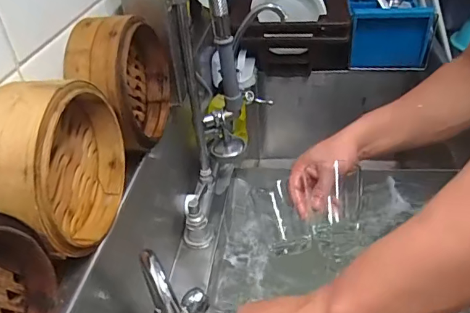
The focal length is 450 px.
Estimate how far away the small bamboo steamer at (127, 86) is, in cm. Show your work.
Endpoints: (127, 14), (127, 150)
Physical size ≈ 17.0 cm
Apparent size = 150 - 14 = 136 px
Distance from the camera = focal length · physical size / apparent size = 450 · 17.0 / 136 = 56.2 cm
